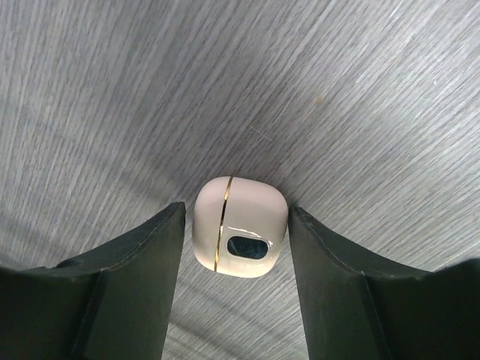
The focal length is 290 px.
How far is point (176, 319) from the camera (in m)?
0.21
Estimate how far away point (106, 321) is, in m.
0.07
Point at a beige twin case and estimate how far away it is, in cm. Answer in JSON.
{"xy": [241, 225], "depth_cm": 13.0}
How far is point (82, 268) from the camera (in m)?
0.07
